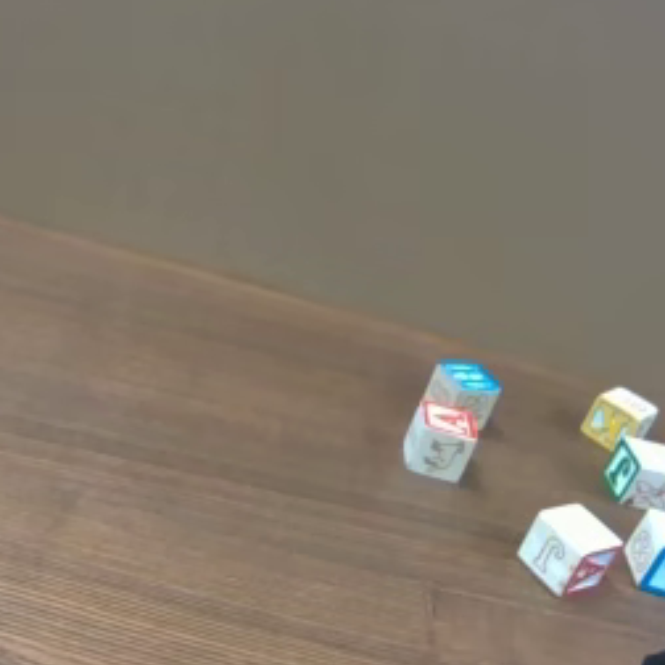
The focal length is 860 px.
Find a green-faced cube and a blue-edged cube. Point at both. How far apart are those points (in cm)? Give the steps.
Green-faced cube: at (647, 476), depth: about 47.5 cm
Blue-edged cube: at (465, 386), depth: about 49.7 cm
Difference across the image: about 10.9 cm
Depth difference = 49.7 - 47.5 = 2.2 cm
Total distance = sqrt(difference across the image^2 + depth difference^2) = sqrt(10.9^2 + 2.2^2) = 11.1 cm
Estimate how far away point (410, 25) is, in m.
0.530
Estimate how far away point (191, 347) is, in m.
0.517
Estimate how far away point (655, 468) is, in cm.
47.4
